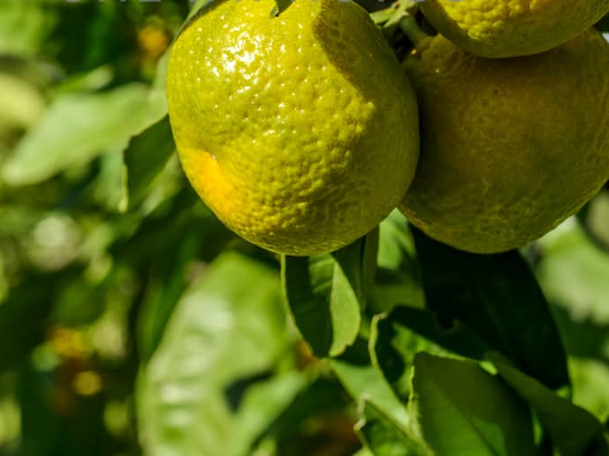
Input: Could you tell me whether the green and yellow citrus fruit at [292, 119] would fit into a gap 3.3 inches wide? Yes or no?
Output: Yes
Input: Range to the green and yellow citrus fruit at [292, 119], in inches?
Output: 17.1
